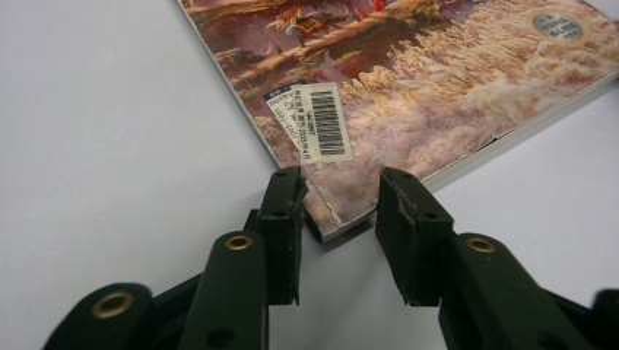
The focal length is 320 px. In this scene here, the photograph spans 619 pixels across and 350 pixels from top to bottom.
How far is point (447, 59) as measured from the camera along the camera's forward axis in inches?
5.82

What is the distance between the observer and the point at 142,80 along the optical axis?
0.484ft

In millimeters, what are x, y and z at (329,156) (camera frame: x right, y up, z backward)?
(7, 6, -106)

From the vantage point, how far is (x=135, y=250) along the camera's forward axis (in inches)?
4.15

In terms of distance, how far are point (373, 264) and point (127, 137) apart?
10.9cm

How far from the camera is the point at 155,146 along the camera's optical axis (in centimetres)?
12.8

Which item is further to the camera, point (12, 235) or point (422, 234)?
point (12, 235)

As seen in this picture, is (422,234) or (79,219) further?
(79,219)

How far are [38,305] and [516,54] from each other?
0.699 feet

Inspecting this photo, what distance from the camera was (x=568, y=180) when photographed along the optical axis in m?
0.122

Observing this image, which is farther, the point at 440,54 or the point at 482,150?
the point at 440,54

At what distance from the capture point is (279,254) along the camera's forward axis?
0.072 meters

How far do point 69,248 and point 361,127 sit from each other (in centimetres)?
11.0

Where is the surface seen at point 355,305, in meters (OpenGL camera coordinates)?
(0.014, -0.040, -0.098)

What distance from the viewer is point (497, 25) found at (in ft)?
0.533

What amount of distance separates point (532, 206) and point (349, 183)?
0.235ft

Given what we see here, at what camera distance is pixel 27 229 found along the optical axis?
0.108 m

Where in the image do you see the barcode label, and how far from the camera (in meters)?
(317, 124), 0.127 meters
